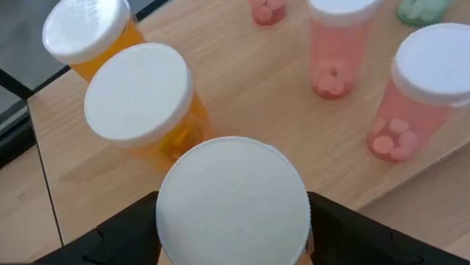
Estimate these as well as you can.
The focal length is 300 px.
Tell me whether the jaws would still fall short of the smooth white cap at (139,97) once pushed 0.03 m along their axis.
no
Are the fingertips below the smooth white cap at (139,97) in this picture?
Yes.
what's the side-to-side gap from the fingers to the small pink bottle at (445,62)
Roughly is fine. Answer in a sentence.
Measured sideways from the fingers, the position of the small pink bottle at (445,62) is 0.06 m to the right.
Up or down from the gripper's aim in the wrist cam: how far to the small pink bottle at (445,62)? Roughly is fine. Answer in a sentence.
From the hand camera's perspective, the small pink bottle at (445,62) is offset from the gripper centerline by 0.05 m up.
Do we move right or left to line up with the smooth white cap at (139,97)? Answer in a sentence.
To center on the smooth white cap at (139,97), the arm must translate left.
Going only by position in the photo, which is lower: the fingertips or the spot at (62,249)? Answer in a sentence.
In the photo, the spot at (62,249) appears lower than the fingertips.
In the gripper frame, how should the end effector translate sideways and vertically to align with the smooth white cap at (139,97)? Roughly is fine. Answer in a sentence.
Aligning the claw with the smooth white cap at (139,97) in the gripper's frame takes 0.03 m to the left and 0.04 m up.
